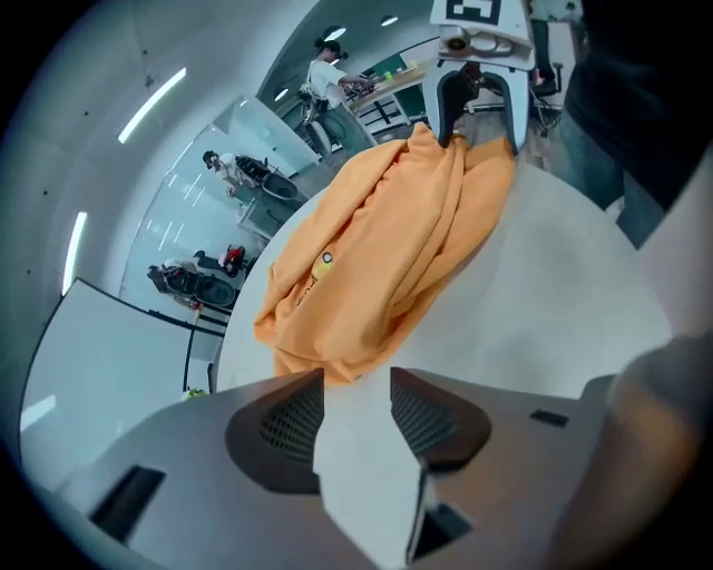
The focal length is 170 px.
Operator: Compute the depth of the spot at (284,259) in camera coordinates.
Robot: Measured from the camera, the spot at (284,259) is 30.6 cm away.
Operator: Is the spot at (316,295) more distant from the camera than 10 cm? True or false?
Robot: true
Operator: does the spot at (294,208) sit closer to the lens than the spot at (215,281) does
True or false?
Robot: false
